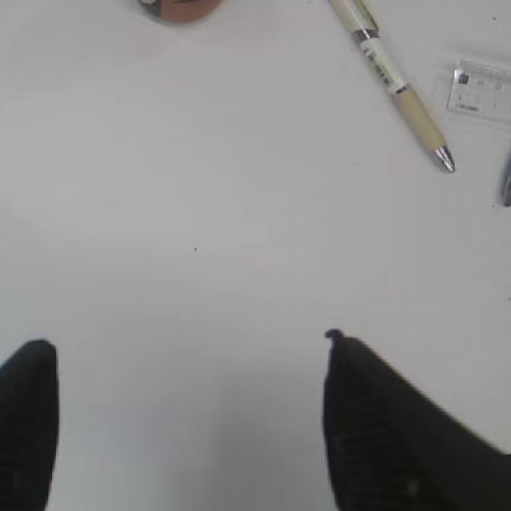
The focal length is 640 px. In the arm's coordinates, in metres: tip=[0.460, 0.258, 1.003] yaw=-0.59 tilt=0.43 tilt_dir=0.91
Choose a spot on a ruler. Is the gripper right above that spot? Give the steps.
Ruler: at (485, 93)
Spot straight below the gripper: (172, 297)
Error right in the picture ≈ 0.176 m
Error up in the picture ≈ 0.118 m
Picture right, in the arm's axes = (cos(yaw), sin(yaw)) = (cos(-0.59), sin(-0.59)) = (0.831, -0.556)
Picture up, in the arm's axes = (-sin(yaw), cos(yaw)) = (0.556, 0.831)
Move = error right * picture right + error up * picture up = 0.176 * (0.831, -0.556) + 0.118 * (0.556, 0.831) = (0.212, 0.000) m
New position = tip + move = (0.460, 0.258) + (0.212, 0.000) = (0.672, 0.258) m
Distance to move = sqrt(0.212^2 + 0.000^2) = 0.212 m
Lined up (within 0.02 m)? 0.212 >= 0.02, so no
